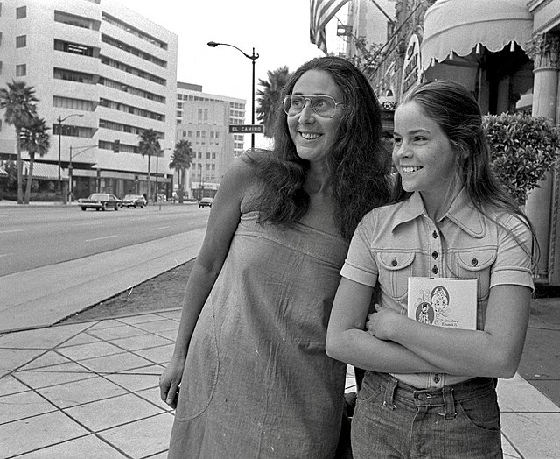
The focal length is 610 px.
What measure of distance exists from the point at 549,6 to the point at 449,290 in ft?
27.1

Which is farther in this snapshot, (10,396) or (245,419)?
(10,396)

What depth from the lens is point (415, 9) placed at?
46.6 ft

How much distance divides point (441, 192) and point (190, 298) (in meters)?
1.02

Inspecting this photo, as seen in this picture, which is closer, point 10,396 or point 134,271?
point 10,396

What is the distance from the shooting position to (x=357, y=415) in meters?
1.70

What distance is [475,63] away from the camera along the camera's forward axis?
1138cm

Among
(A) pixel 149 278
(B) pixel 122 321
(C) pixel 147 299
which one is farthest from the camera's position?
(A) pixel 149 278

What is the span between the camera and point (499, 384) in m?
5.01

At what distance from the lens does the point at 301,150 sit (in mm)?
1982

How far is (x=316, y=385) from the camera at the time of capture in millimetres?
1896

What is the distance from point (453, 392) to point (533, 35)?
28.4ft

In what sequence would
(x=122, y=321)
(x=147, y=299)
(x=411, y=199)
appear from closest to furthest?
(x=411, y=199)
(x=122, y=321)
(x=147, y=299)

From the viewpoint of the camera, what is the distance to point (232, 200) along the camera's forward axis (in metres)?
2.08

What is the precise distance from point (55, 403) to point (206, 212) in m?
51.5

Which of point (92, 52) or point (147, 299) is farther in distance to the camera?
point (92, 52)

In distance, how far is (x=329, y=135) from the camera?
77.6 inches

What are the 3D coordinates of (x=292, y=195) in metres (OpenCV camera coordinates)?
(0.04, -0.11, 1.95)

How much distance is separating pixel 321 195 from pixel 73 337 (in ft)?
16.9

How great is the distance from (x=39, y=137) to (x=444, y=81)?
65833mm

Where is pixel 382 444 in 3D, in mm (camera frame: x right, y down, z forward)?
(270, 563, 1609)

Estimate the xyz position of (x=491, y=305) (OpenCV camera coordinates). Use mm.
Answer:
(518, 185, 1503)

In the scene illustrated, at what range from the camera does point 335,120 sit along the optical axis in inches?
77.3
